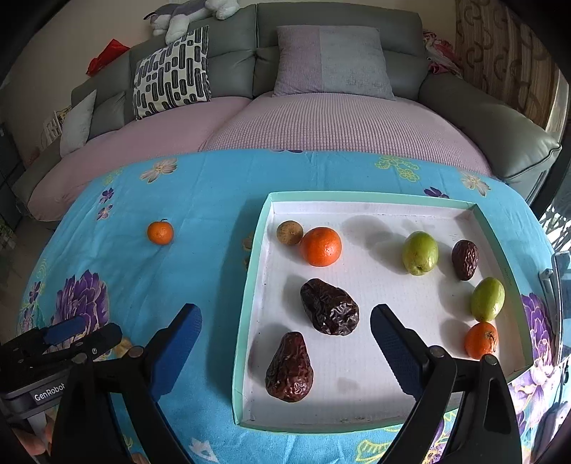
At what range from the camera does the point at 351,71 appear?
1.661ft

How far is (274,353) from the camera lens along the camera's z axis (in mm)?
164

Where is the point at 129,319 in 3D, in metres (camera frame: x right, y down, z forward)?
(-0.170, 0.082, 0.186)

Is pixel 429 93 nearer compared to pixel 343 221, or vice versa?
pixel 343 221

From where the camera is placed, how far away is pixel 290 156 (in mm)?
339

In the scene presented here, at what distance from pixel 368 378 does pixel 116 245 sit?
35.2 centimetres

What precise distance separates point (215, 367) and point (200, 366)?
1.4 cm

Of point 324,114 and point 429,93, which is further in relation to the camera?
point 429,93

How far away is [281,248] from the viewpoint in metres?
0.23

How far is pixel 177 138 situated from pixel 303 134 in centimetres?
33.8

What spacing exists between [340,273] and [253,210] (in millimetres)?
134

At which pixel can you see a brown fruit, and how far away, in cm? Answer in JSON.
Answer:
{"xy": [289, 232], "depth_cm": 21.4}

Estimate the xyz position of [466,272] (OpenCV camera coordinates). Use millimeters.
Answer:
(189, 28, 169)

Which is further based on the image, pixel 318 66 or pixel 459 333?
pixel 318 66

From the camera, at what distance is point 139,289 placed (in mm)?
210

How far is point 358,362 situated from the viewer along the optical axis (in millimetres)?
152

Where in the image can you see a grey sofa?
(345,14)

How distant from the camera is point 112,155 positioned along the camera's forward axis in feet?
1.65

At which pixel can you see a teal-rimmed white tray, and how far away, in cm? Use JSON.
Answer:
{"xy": [249, 285], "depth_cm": 17.6}

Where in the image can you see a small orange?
[480,340]

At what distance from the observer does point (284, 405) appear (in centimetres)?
13.7
